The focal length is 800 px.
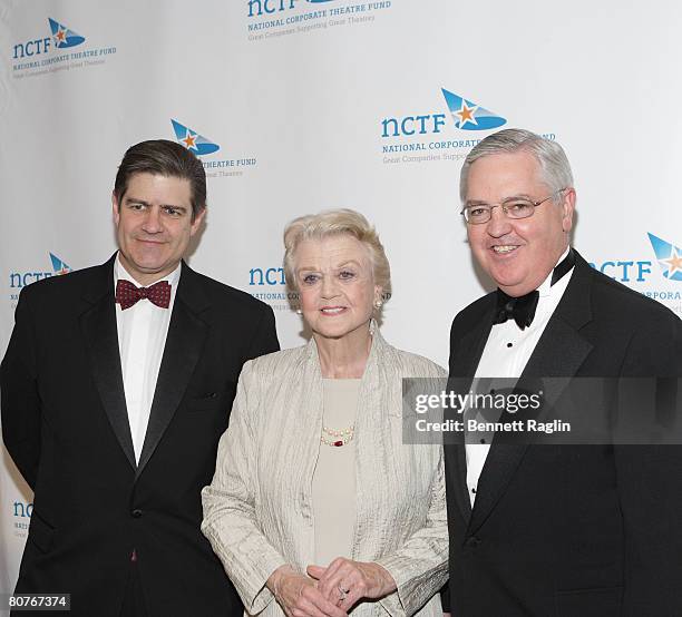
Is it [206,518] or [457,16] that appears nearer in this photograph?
[206,518]

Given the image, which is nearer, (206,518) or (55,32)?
(206,518)

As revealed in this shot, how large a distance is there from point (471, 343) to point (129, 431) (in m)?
1.12

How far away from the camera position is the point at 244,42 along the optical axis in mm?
3650

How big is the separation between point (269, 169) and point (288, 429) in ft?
5.22

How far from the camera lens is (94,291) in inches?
109

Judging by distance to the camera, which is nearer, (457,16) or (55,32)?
(457,16)

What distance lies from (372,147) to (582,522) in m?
1.95

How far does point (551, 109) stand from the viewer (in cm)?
307

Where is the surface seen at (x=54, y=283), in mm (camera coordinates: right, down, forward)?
(-1005, -88, 2816)

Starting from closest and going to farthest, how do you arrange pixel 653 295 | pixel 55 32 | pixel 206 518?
pixel 206 518, pixel 653 295, pixel 55 32

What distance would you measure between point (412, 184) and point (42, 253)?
6.66 ft

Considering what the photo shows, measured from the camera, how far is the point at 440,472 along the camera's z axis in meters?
2.39

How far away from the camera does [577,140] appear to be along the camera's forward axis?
3023 mm

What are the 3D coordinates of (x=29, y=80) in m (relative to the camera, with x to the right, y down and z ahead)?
(-1.62, -1.19, 4.18)

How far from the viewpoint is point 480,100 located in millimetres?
3201

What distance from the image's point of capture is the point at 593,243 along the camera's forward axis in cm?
305

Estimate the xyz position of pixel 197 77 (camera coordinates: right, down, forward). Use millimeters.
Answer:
(-670, -1082, 3764)

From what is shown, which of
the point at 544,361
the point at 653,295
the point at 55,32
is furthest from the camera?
the point at 55,32

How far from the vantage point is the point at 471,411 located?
2240 mm

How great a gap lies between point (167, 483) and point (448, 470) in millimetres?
920

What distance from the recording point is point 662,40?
2889 millimetres

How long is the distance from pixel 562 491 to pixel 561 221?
0.70m
